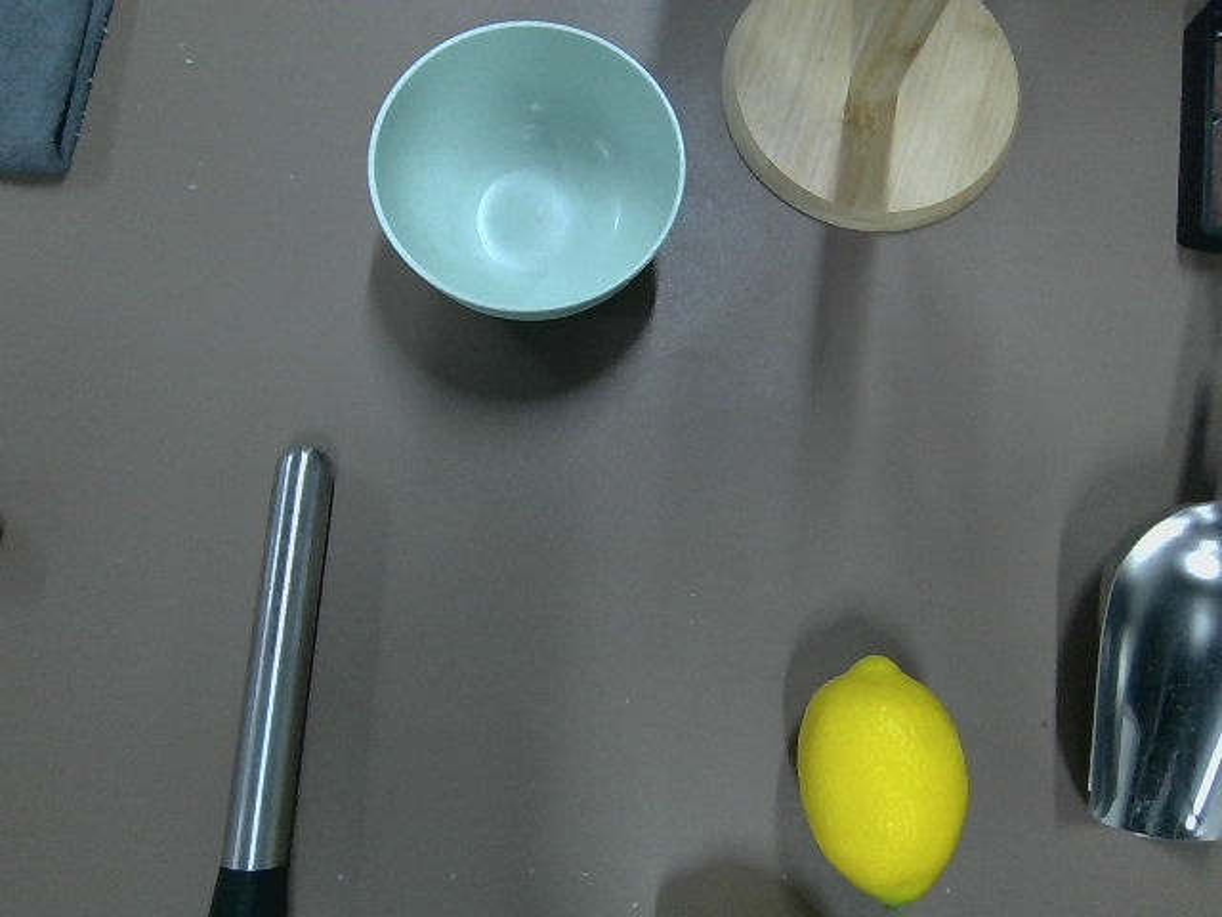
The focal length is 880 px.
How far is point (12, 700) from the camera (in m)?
0.378
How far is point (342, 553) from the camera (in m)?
0.394
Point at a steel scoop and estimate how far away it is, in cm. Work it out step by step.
Location: (1156, 746)
Edges: (1155, 526), (1155, 835)
Apparent span = 835 - 526 = 309 px
Real span: about 13.3 cm
Depth = focal length * real span / apparent span = 880 * 13.3 / 309 = 37.9 cm
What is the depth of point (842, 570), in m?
0.402
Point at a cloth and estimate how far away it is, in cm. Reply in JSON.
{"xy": [48, 37], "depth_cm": 42.6}
